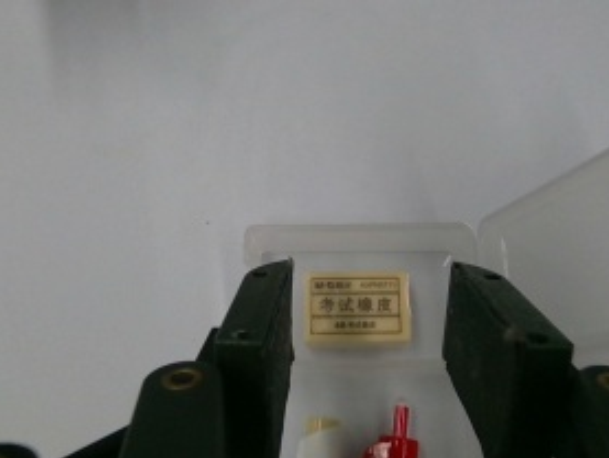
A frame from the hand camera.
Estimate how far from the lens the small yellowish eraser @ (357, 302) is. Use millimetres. 147 mm or so.
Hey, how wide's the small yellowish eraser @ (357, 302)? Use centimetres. I'd estimate 2.3 cm.
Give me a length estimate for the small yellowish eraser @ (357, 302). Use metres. Maybe 0.032 m.
